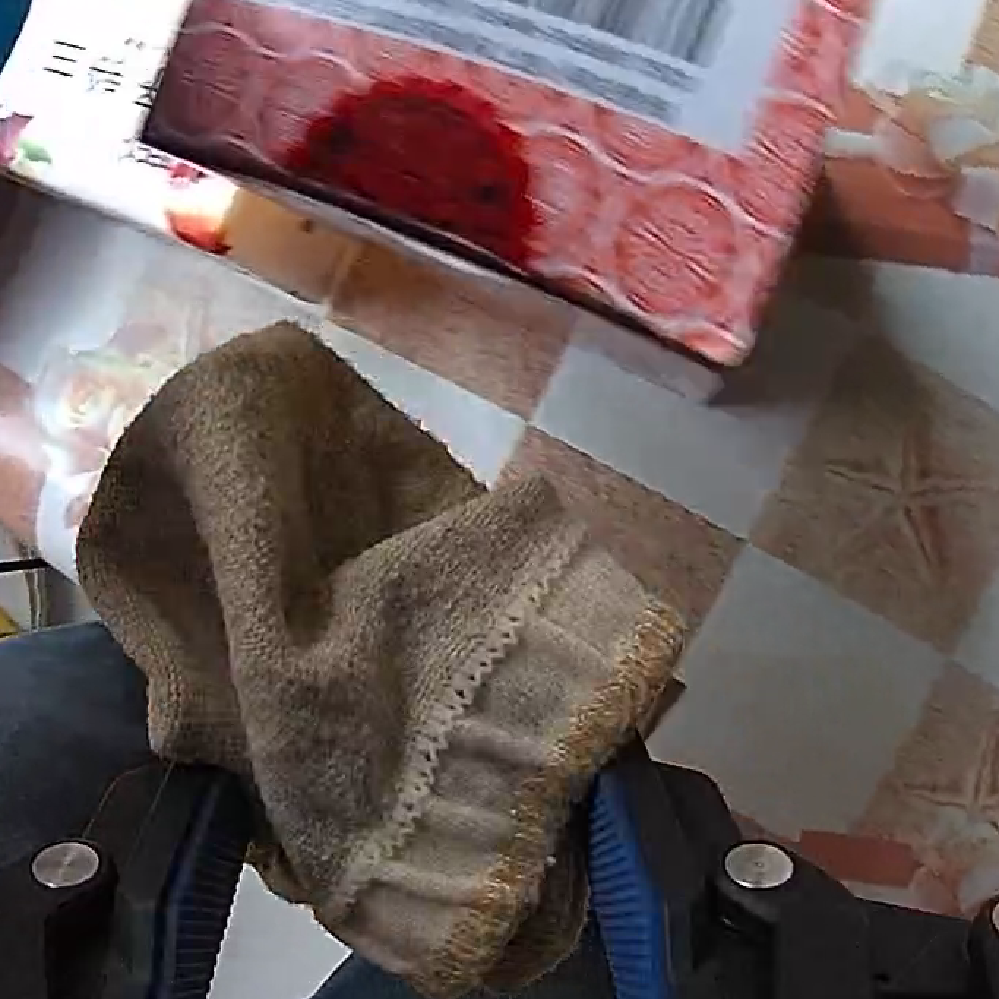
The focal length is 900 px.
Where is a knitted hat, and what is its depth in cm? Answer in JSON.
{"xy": [416, 653], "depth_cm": 9.2}
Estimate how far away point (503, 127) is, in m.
0.088
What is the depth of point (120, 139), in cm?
20.2
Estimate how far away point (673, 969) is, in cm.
6.8
